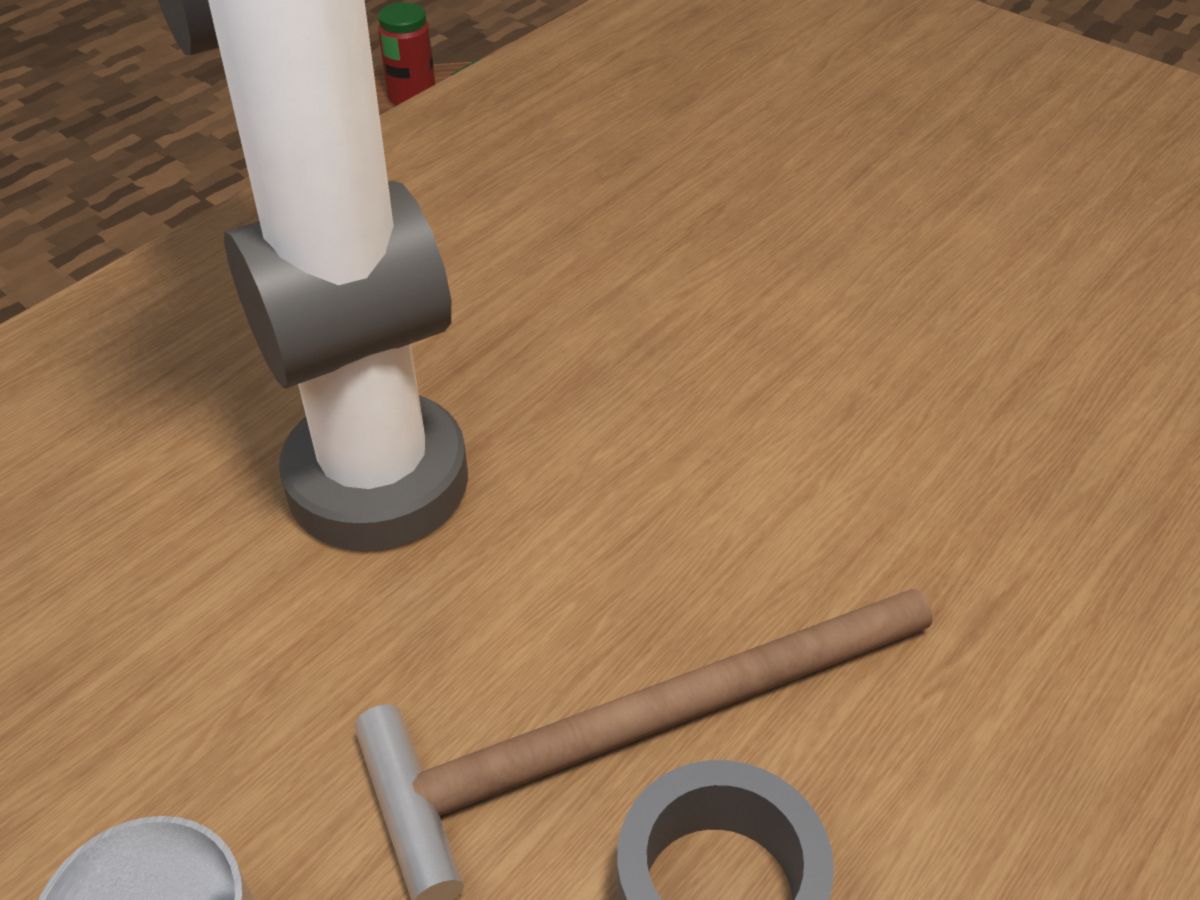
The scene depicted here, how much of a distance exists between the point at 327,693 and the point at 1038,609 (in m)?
0.432

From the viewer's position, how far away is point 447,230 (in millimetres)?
1025

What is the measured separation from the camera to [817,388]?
2.922ft

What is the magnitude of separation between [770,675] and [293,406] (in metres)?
0.399

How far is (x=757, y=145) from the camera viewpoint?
1113 mm

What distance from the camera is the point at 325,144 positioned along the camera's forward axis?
59.4 cm

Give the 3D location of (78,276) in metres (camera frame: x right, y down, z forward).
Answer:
(-1.059, -0.352, 2.491)

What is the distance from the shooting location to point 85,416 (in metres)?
0.873

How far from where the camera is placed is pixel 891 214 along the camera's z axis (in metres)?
1.039

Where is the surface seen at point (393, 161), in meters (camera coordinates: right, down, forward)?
(-0.185, -0.258, 1.097)

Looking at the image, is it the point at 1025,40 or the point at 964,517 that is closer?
the point at 964,517

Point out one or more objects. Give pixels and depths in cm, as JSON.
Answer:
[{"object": "hammer", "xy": [593, 733], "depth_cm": 66.8}]

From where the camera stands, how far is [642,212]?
3.419 ft

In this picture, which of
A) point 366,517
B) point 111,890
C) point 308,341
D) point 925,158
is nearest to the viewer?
point 111,890

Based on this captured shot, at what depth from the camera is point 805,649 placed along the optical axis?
70.4cm

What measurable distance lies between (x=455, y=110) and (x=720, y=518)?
551mm

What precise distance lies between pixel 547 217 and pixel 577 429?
10.01 inches

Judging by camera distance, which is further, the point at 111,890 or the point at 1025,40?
the point at 1025,40
